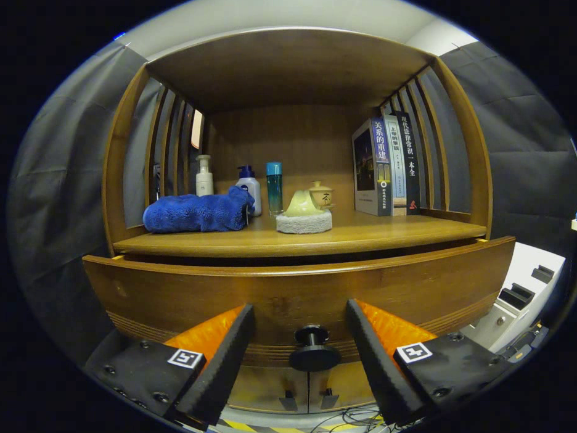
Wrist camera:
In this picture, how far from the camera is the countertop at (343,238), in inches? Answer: ~8.9 inches
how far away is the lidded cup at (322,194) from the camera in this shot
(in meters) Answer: ~0.484 meters
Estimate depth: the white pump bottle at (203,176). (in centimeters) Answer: ~48.6 centimeters
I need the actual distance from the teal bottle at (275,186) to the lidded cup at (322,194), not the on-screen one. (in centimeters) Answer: ~11.8 centimeters
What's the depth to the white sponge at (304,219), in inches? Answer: ~10.3 inches
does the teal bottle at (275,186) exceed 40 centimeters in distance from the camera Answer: yes
